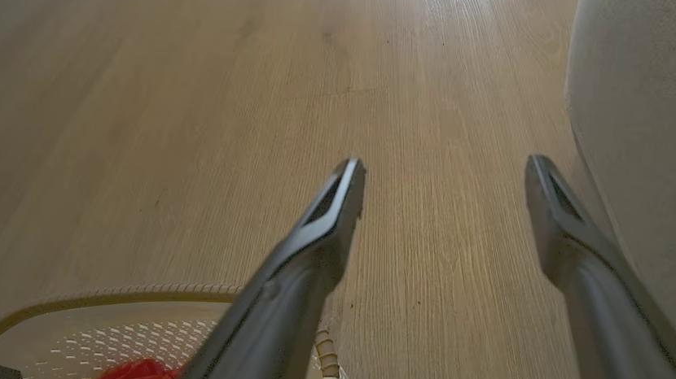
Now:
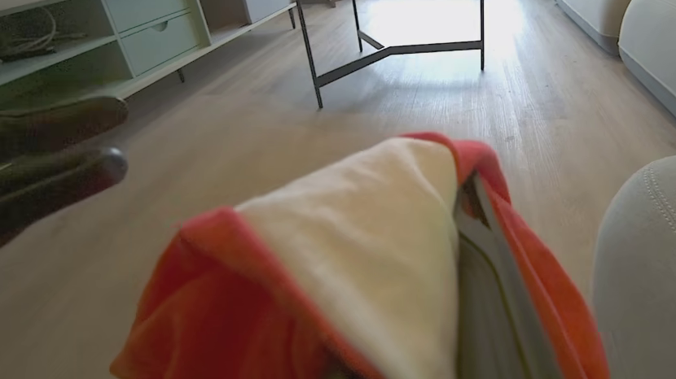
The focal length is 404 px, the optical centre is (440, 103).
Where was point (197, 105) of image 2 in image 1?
out of view
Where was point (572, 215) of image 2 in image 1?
[535, 15]
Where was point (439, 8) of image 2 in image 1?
out of view
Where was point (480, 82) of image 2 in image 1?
out of view
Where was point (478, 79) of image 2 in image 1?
out of view
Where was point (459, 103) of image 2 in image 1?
out of view
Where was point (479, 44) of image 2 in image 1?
out of view
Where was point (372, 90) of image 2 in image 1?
out of view
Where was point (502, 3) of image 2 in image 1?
out of view
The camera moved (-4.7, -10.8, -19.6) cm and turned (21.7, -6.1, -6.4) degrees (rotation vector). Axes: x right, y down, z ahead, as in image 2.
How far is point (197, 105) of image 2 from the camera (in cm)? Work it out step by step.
In image 1: out of view, so can't triangulate
Depth ≈ 161.0 cm
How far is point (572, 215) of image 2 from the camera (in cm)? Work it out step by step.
In image 1: (535, 15)
Lens distortion: small
With the camera's turn undone = (535, 15) rotated by (-21.7, 6.1, 6.4) degrees = (582, 183)
Shift in y = 183 − 215 = -32 px
Pixels from centre = 183 − 103 = 80 px
Depth = (focal length × move down − pixels from centre × move ahead) ÷ shift = (404 × (-10.8) − 80 × (-19.6)) ÷ (-32) = (-4363.2 − (-1568)) ÷ (-32) = -2795.2 ÷ (-32) = 87.3 cm
